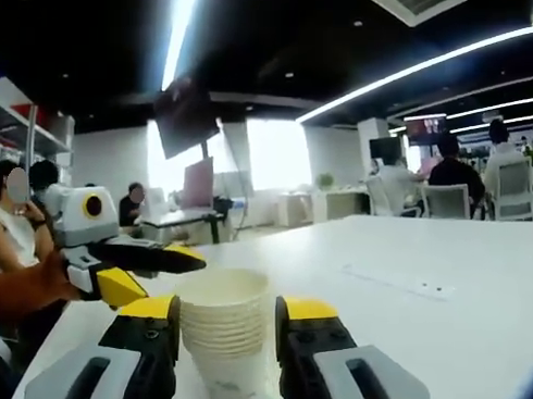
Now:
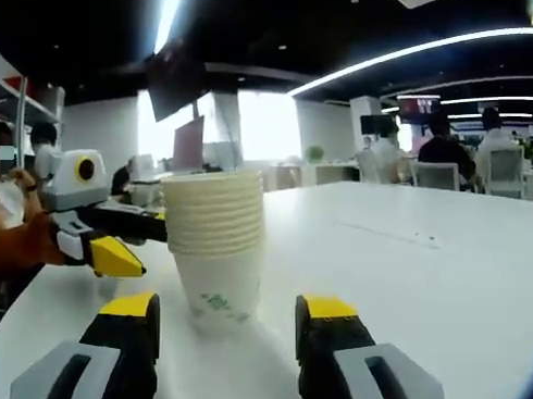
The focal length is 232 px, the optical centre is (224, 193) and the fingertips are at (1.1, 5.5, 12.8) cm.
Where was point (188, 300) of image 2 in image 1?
[204, 381]
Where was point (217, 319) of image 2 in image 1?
[228, 395]
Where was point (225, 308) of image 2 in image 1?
[236, 388]
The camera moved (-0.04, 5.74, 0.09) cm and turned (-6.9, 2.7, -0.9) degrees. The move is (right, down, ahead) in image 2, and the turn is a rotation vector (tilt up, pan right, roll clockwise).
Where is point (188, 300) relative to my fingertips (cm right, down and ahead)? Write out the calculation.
Match in image 1: (204, 381)
Lens distortion: too large to triangulate
Depth: about 16.6 cm
Right of the camera: about -2.8 cm
Down from the camera: about 8.4 cm
From the fingertips = (right, down, depth) - fingertips = (-2.8, 8.4, 16.6) - (1.1, 5.5, 12.8) = (-3.9, 2.9, 3.8) cm
Is that point where the fingertips would close? no
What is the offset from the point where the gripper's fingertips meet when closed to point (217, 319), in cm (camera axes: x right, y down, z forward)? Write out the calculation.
Match in image 1: (228, 395)
Lens distortion: too large to triangulate
Depth: about 15.6 cm
Right of the camera: about -0.6 cm
Down from the camera: about 9.5 cm
From the fingertips = (right, down, depth) - fingertips = (-0.6, 9.5, 15.6) - (1.1, 5.5, 12.8) = (-1.7, 4.0, 2.8) cm
Is that point where the fingertips would close? no
